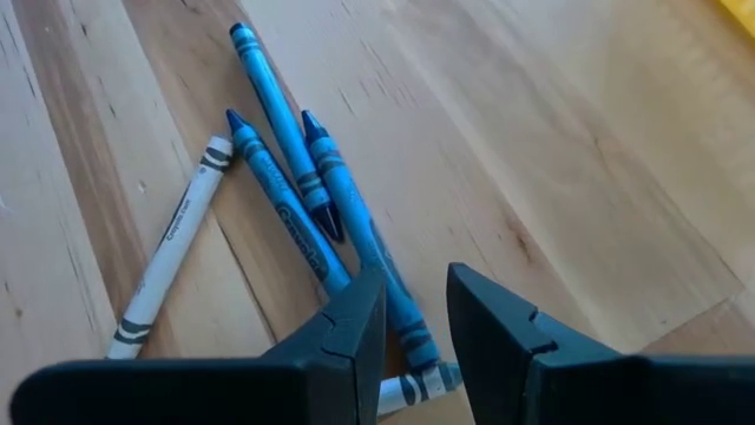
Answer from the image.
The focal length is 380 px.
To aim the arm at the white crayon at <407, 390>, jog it 0.00 meters left and 0.03 meters down.
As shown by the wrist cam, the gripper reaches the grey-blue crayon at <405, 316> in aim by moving down.
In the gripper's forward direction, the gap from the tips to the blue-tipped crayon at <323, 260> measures 0.01 meters.
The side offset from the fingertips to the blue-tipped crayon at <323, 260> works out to 0.03 meters left.
